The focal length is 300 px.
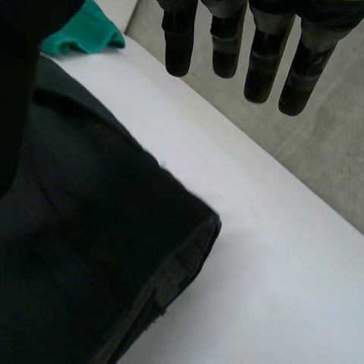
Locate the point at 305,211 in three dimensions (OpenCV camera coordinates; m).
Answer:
(0.172, 0.042, 0.425)

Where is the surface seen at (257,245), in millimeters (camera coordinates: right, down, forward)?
(69, 58, 277)

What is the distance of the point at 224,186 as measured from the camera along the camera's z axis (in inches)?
13.48

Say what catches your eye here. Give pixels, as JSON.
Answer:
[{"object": "dark cloth", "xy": [64, 265]}]

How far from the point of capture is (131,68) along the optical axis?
0.55 metres

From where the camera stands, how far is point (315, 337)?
21.9 cm

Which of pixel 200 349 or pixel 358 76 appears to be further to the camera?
pixel 358 76

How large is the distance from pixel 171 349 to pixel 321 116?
0.49m

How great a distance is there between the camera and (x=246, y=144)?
0.55 metres

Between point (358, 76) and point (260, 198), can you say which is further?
point (358, 76)

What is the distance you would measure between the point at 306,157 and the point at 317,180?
46 mm

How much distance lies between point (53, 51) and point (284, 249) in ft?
1.19

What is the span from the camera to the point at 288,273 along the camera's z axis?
10.55 inches

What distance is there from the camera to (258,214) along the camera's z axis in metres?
0.33

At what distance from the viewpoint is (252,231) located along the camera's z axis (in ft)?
0.96

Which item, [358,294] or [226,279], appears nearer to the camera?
[226,279]

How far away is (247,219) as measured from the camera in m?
0.31

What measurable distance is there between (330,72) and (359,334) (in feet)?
1.39
